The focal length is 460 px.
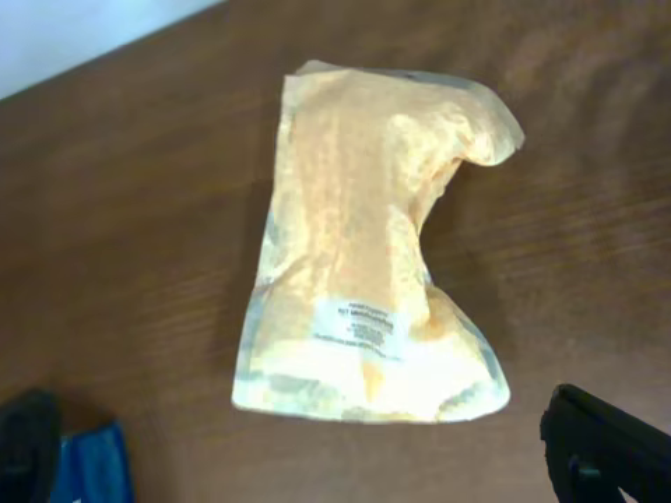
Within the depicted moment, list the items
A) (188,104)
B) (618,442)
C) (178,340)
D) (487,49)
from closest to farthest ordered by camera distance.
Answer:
(618,442)
(487,49)
(178,340)
(188,104)

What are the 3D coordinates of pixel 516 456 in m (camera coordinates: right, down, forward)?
(0.097, 0.110, 0.244)

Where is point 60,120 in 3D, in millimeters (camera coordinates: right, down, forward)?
(-223, -106, 358)

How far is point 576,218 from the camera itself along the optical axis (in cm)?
25.4

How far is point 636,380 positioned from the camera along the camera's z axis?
0.775ft

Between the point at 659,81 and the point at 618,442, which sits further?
the point at 659,81

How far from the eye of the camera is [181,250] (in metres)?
0.313

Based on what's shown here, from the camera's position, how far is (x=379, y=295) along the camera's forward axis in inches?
9.07

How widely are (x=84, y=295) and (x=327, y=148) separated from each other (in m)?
0.217

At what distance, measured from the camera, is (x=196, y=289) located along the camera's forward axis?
30.6 cm

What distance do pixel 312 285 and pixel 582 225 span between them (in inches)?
6.04

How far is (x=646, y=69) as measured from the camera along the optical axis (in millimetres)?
257

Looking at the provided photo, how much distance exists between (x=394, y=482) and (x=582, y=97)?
0.802ft

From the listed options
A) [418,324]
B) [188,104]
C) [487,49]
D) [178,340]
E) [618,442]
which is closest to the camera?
[618,442]

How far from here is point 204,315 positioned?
0.302m

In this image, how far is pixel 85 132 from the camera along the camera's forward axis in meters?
0.350

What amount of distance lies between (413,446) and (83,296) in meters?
0.253

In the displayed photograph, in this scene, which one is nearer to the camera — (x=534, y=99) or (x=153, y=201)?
(x=534, y=99)

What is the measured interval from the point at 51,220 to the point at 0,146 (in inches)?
3.60

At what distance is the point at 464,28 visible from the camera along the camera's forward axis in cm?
28.6

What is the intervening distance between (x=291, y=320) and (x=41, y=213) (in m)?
0.238

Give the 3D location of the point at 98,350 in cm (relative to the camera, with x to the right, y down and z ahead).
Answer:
(-17.0, 7.1, 31.8)

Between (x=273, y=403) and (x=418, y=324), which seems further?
(x=273, y=403)
